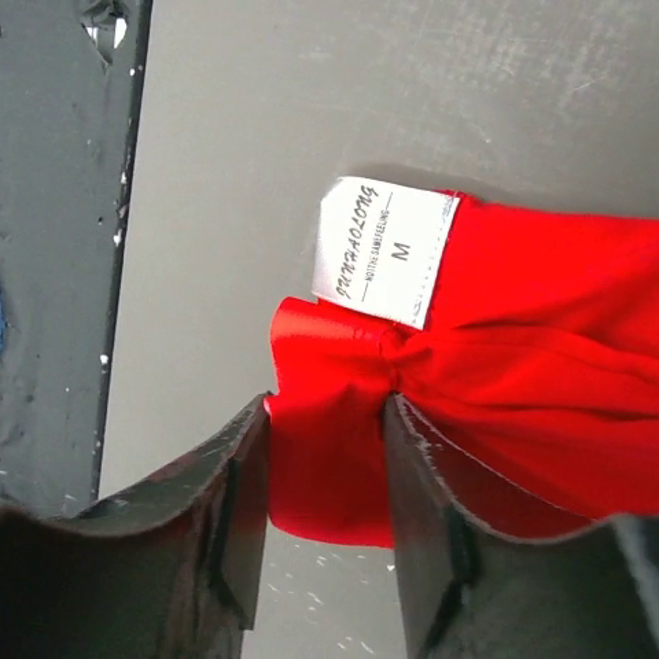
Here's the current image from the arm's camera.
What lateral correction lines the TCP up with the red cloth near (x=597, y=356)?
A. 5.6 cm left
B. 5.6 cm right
B
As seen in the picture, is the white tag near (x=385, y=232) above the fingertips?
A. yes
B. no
A
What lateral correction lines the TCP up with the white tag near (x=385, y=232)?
1.4 cm right.
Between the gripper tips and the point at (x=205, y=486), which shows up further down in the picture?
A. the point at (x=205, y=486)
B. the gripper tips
A
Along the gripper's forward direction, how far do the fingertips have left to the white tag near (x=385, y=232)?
2.0 cm.
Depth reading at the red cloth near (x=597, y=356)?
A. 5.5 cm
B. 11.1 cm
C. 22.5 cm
B
